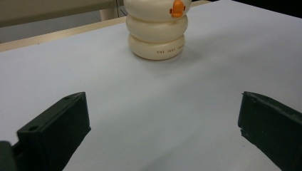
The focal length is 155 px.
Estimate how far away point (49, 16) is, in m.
1.309
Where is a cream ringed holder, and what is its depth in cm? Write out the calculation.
Location: (157, 31)
Edges: (128, 30), (185, 30)
Size in the image = 185 − 128 = 57 px
True size ≈ 9.1 cm
Distance from the camera = focal length × true size / size in the image = 155 × 9.1 / 57 = 24.7 cm
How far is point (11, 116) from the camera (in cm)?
18.2
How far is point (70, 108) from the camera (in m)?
0.070
